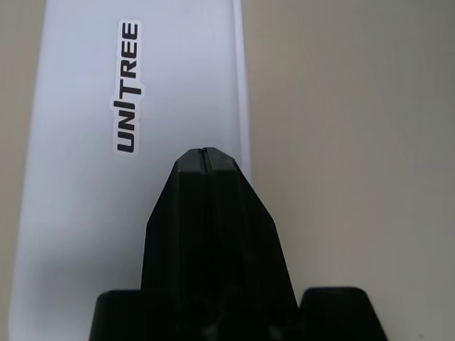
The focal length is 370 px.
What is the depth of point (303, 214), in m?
0.133
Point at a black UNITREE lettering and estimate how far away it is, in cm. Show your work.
Pixel: (125, 104)
Edges: (115, 86), (143, 89)
Span in the image = sqrt((143 - 115)^2 + (89 - 86)^2) = 28 px
Actual span: about 1.1 cm
Depth = focal length * actual span / span in the image = 370 * 1.1 / 28 = 14.5 cm
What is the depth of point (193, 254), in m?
0.074
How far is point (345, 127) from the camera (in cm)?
13.9
